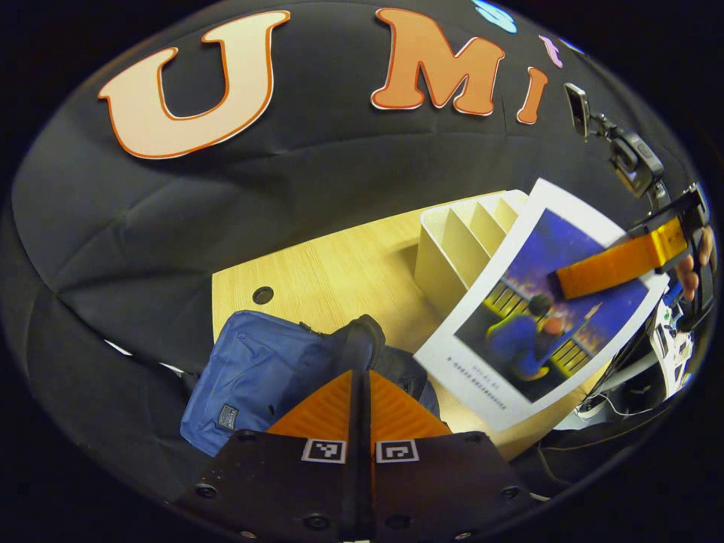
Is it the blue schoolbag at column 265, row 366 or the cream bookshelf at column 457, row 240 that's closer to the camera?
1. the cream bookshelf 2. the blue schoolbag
2.
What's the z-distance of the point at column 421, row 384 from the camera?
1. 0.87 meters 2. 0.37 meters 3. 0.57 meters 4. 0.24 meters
2.
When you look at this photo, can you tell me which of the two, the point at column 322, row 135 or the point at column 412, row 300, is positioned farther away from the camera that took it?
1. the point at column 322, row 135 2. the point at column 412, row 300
2.
